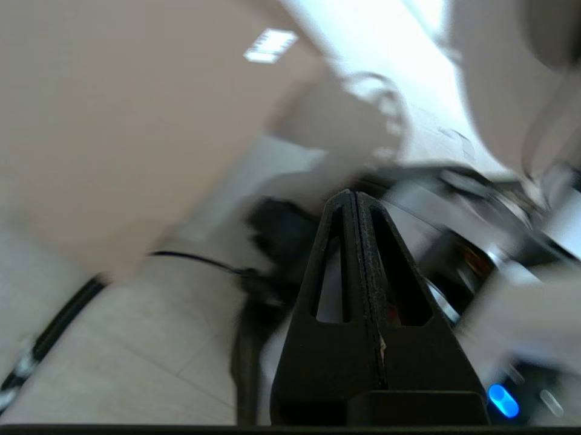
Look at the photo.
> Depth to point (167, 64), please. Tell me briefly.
Roughly 16.2 inches.
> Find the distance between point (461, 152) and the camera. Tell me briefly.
32.2 inches from the camera.
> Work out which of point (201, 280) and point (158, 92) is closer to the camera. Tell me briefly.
Point (158, 92), it seems.
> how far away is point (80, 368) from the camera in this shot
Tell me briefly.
It's about 23.1 inches away.
